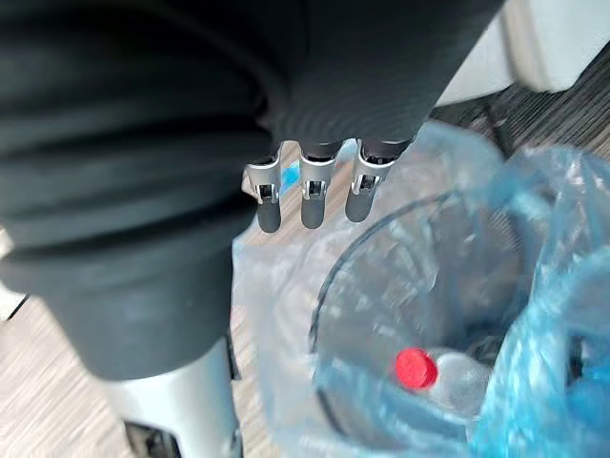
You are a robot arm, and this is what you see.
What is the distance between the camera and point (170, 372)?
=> I'd estimate 6.5 centimeters.
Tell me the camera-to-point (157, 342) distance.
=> Looks like 6.1 centimeters.
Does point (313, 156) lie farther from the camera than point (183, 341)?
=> yes
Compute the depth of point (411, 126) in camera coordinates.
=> I'd estimate 7.4 centimeters.
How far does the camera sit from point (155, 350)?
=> I'd say 6.1 centimeters.
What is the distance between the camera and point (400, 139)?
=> 8.0 centimeters.
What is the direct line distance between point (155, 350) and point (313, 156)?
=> Somewhere around 10.3 centimeters.
